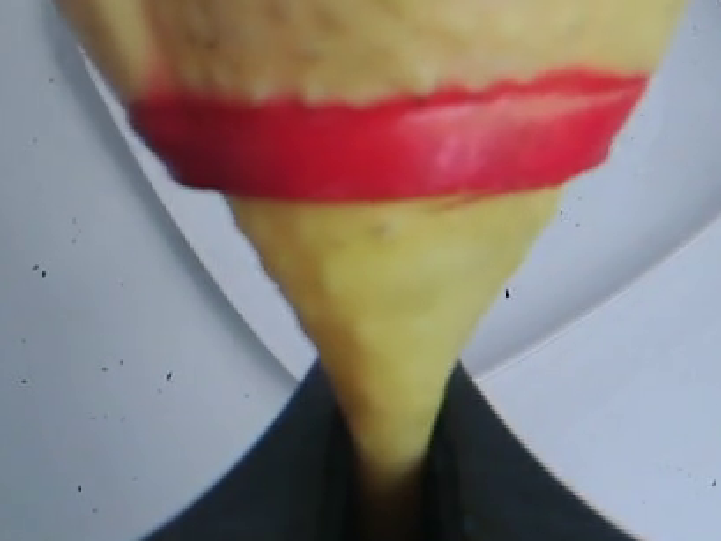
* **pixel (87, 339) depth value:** 33 cm.
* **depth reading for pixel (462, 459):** 9 cm.
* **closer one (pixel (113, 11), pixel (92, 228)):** Pixel (113, 11).
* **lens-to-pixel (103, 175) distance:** 34 cm.
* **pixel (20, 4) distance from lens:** 37 cm.
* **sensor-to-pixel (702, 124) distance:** 35 cm.
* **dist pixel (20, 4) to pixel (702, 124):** 29 cm.
